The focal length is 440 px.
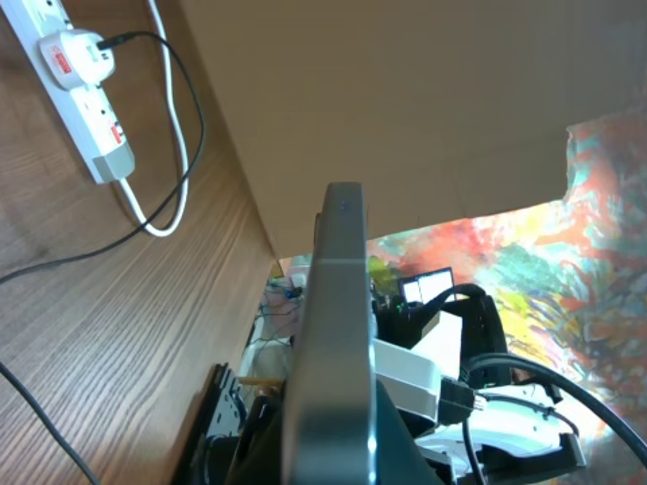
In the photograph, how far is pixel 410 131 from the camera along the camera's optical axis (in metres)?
0.824

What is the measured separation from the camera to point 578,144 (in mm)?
2156

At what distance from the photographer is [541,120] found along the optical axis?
0.777m

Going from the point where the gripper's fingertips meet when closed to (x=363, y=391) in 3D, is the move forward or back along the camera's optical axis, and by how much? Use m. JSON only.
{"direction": "back", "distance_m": 0.034}

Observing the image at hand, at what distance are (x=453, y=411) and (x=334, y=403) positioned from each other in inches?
4.92

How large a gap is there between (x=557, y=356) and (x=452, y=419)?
3.028m

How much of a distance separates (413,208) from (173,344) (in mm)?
548

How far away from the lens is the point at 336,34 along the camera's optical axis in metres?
0.760

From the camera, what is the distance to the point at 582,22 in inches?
27.37

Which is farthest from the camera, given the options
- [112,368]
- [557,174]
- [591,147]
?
[591,147]

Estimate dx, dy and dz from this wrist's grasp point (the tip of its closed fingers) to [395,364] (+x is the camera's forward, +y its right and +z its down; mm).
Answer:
(60, 22, 10)

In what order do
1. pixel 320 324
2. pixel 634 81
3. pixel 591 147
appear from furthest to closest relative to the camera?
pixel 591 147, pixel 634 81, pixel 320 324

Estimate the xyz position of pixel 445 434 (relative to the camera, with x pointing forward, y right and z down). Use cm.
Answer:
(35.4, 10.1, 15.9)

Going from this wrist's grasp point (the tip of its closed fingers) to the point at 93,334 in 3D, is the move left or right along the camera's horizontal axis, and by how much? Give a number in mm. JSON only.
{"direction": "left", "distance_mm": 230}

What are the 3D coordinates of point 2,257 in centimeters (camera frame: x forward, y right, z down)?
(36.1, -25.8, 1.2)

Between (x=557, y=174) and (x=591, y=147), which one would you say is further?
(x=591, y=147)

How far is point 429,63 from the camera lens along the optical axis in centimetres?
76.1

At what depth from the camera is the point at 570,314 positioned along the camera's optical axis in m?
2.592

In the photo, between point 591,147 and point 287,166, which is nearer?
point 287,166

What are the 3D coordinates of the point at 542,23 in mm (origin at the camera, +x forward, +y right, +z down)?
(704, 364, -365)

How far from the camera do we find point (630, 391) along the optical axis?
2.783m

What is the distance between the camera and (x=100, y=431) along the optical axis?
0.425 metres

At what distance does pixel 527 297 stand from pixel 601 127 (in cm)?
103.6

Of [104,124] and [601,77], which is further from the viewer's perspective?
[601,77]

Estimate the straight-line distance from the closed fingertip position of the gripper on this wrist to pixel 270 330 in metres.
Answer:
2.673

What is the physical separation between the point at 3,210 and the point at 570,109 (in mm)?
837

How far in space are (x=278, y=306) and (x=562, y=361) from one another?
187.0cm
